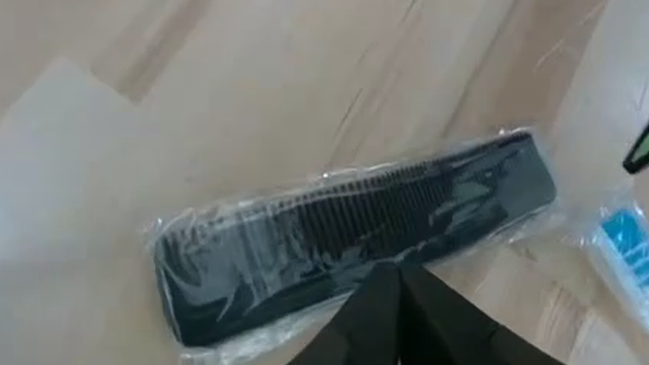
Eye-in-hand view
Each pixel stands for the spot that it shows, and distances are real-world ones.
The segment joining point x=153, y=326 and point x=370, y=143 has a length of 7 centimeters.
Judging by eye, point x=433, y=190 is 15 centimeters from the camera.
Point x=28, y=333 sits 11 centimeters from the camera.
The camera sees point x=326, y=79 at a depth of 14 centimeters.
